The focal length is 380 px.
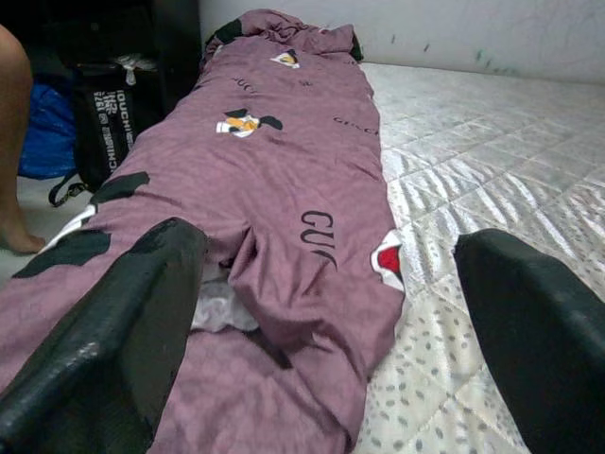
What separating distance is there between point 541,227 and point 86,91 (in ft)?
4.075

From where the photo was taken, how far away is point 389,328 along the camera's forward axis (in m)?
0.364

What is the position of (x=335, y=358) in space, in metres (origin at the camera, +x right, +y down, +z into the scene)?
(0.025, 0.102, 0.288)

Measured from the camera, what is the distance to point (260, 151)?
2.136 feet

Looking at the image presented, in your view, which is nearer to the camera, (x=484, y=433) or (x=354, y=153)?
(x=484, y=433)

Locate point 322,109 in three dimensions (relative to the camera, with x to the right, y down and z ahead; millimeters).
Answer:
(46, -255, 868)

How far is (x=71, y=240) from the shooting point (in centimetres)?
44.2

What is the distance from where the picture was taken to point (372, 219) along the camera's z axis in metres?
0.512

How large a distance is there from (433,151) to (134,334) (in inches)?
31.74

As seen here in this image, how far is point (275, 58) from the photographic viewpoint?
1136mm

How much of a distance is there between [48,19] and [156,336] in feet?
4.345

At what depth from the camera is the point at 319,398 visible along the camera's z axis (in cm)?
27.1

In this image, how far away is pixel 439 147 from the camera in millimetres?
813

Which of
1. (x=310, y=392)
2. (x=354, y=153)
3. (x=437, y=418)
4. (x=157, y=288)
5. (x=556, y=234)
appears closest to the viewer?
(x=157, y=288)

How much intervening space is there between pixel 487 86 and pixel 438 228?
0.923 m

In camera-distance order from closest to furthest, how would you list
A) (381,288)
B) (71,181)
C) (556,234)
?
(381,288) → (556,234) → (71,181)

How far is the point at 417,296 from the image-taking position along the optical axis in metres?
0.447

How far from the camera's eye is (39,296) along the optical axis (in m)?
0.318

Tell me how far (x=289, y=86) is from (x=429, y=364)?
794 millimetres

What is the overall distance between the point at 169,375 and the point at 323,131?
28.42 inches

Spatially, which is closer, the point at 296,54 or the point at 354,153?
the point at 354,153

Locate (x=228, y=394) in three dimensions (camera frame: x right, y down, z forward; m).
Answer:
(-0.057, 0.132, 0.294)

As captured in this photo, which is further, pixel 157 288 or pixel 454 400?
pixel 454 400
